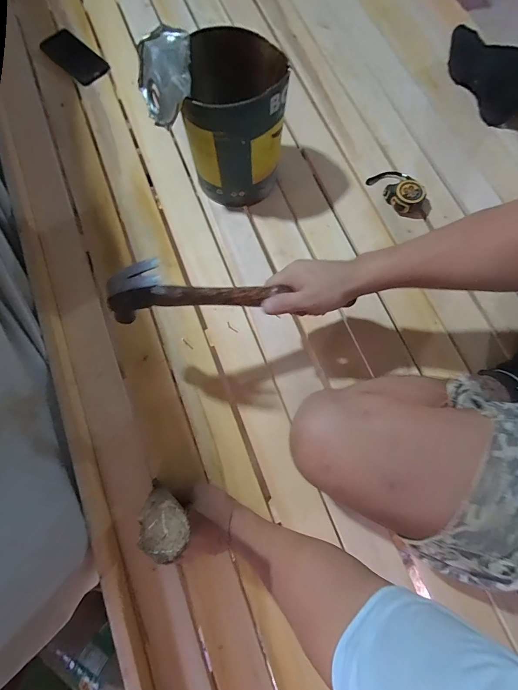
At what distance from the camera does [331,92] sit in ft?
2.310

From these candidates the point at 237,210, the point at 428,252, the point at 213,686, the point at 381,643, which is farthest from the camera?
the point at 237,210

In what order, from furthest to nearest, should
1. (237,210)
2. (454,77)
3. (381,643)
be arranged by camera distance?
(454,77) > (237,210) > (381,643)

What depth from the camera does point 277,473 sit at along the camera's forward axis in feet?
1.677

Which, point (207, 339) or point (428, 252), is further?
point (207, 339)

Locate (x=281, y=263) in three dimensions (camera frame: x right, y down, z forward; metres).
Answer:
(0.043, -0.154, 0.607)

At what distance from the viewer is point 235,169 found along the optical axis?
553mm

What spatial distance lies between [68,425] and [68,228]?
0.373m

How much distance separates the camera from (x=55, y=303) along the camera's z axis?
1.909ft

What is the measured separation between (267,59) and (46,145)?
1.564ft

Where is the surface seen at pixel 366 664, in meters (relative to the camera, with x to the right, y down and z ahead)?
(0.078, 0.232, 0.234)

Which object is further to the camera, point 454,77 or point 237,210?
point 454,77

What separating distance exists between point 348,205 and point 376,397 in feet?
1.330

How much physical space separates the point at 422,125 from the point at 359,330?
1.560ft

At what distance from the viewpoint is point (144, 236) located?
62.0cm

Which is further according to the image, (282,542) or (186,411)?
(186,411)

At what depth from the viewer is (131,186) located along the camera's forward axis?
648mm

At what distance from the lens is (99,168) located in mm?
667

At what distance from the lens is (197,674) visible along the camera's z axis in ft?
1.455

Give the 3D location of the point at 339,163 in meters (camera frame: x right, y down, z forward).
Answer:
(0.165, -0.373, 0.661)

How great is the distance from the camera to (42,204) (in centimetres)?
61.3

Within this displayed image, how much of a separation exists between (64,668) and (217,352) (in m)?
0.895

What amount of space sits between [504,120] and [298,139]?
42.3 cm
